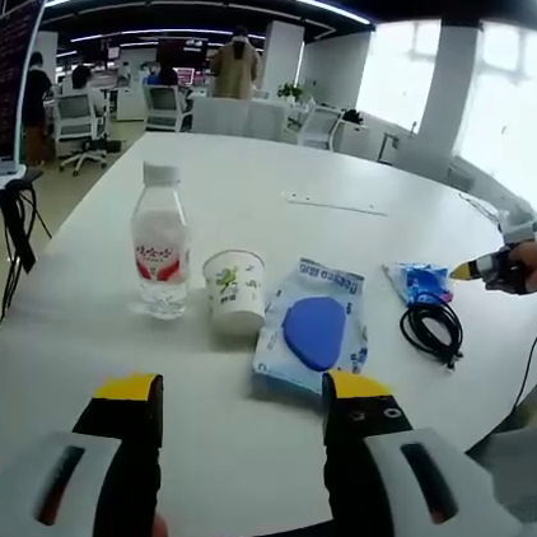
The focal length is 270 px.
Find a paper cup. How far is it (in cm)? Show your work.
Pixel: (233, 272)
Edge pixels: (233, 250), (233, 334)
Size in pixels = 334 − 250 = 84 px
Real size ≈ 9.2 cm
Depth = focal length × real size / size in pixels = 270 × 9.2 / 84 = 29.6 cm
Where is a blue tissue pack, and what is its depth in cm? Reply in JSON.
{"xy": [313, 334], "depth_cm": 29.0}
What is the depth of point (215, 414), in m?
0.215
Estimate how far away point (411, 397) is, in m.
0.239
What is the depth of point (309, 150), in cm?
106.5
